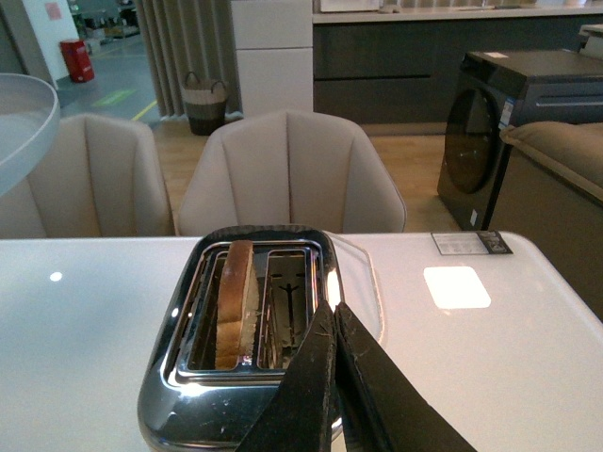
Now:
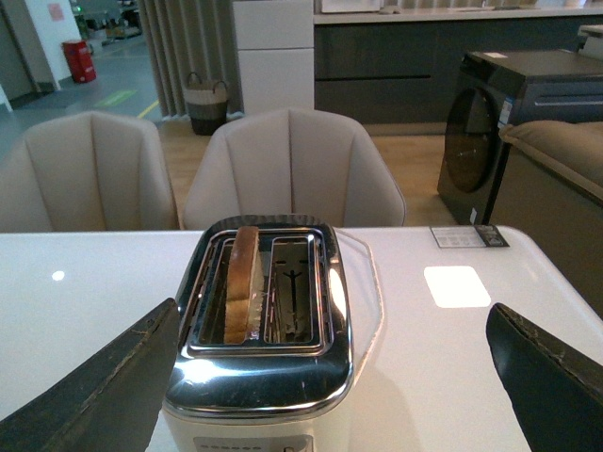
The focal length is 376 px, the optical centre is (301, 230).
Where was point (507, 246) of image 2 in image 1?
[510, 253]
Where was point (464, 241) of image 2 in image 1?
[466, 248]
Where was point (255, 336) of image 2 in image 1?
[248, 361]
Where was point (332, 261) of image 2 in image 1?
[329, 275]
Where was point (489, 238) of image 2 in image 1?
[492, 245]
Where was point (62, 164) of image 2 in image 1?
[55, 167]
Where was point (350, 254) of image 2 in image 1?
[350, 262]
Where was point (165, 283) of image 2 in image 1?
[159, 292]
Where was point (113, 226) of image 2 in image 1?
[108, 230]
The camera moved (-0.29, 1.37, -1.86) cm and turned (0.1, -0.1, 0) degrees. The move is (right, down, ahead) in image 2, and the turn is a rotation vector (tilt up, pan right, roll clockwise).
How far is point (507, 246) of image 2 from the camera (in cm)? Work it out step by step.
Match in image 1: (510, 253)
Lens distortion: small
Corrected for the turn = (510, 253) rotated by (-0.1, 0.1, 0) degrees = (511, 254)
Parallax in y = 254 − 246 = 8 px, too small to triangulate
Depth ≈ 70.9 cm
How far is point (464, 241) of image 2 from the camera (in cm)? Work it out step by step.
Match in image 1: (466, 248)
Lens distortion: small
Corrected for the turn = (466, 248) rotated by (-0.1, 0.1, 0) degrees = (467, 249)
Parallax in y = 249 − 241 = 8 px, too small to triangulate
Depth ≈ 71.9 cm
